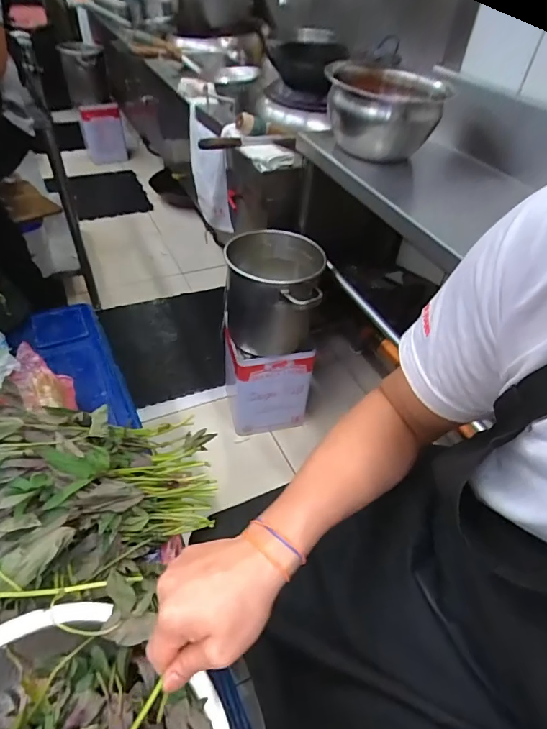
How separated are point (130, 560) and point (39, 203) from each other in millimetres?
1431

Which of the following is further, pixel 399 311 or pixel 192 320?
pixel 192 320

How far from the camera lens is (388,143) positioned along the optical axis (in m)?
0.97

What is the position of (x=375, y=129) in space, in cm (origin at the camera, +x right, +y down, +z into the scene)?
(22.6, -52.3, 95.9)

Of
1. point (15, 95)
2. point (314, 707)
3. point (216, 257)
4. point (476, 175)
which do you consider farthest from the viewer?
point (216, 257)

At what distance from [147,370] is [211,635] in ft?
4.25

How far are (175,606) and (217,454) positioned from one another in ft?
3.42

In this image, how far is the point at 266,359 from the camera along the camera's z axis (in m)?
1.21

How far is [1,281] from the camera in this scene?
988 mm

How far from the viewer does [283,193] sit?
1186mm

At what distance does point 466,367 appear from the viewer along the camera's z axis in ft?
1.15

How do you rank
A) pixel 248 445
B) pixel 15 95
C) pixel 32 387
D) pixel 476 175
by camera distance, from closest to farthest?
pixel 32 387 → pixel 15 95 → pixel 476 175 → pixel 248 445

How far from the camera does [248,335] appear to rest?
46.86 inches

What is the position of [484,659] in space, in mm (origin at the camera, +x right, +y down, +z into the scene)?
(174, 243, 356)

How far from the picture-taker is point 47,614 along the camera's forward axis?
19.03 inches

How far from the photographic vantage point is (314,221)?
1317 millimetres

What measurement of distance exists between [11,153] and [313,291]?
83.1cm

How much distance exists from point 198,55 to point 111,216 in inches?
34.68

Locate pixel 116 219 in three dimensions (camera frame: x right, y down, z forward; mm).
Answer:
(-834, -773, 2303)

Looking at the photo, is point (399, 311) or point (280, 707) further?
point (399, 311)

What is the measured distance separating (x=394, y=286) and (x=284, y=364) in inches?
16.62

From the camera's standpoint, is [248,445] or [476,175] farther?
[248,445]

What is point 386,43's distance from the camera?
1.52 meters
